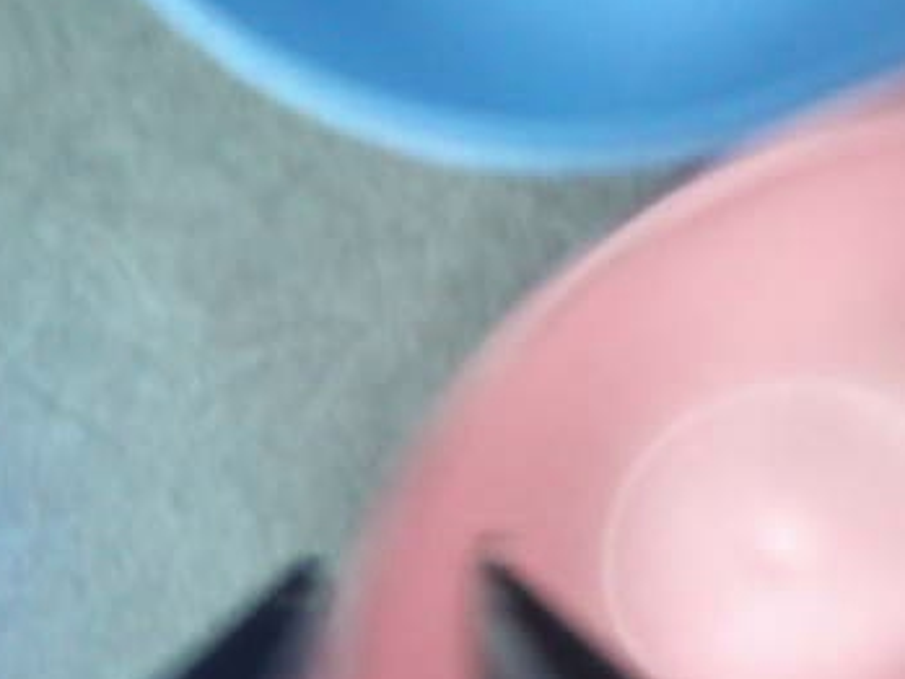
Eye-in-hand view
The lateral offset of the red bowl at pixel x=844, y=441 from the gripper fingertips is 6.8 cm right.
From the lens, the red bowl is about 18.1 cm away.
